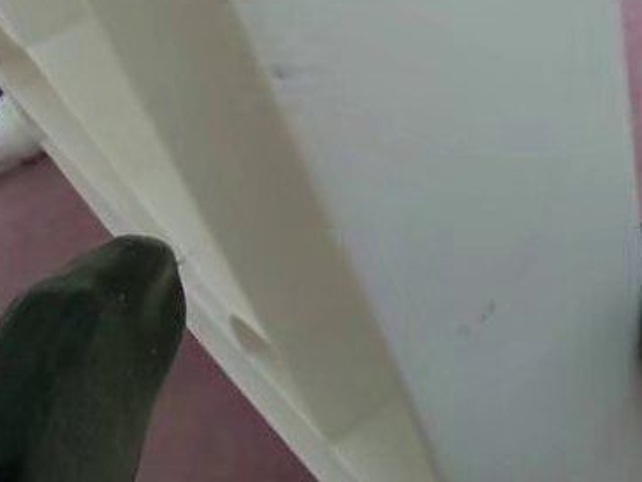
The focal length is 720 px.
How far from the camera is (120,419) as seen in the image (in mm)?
81

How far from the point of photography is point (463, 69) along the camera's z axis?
0.208 ft

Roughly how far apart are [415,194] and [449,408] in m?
0.025

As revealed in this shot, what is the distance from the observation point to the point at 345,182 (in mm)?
62

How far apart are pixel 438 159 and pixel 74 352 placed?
3.9 centimetres

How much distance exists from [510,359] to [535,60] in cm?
3.1

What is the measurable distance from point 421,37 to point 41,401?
0.046 meters

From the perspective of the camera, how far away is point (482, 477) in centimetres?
8.2

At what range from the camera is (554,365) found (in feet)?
0.265

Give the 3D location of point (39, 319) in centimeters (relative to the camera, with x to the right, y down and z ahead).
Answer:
(-2.8, 0.8, 7.3)

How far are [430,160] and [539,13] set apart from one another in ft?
0.058

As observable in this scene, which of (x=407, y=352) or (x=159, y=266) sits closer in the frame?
(x=407, y=352)

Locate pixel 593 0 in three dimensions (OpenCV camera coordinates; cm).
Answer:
(2.7, -2.4, 6.8)

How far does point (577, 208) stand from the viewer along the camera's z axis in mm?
74

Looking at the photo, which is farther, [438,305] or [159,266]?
[159,266]

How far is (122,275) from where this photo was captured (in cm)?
8.5

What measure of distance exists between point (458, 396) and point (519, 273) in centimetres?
1.4

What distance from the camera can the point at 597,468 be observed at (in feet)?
0.300

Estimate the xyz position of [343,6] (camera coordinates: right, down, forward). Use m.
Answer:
(0.002, -0.019, 0.057)

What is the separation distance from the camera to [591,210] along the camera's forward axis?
0.248ft
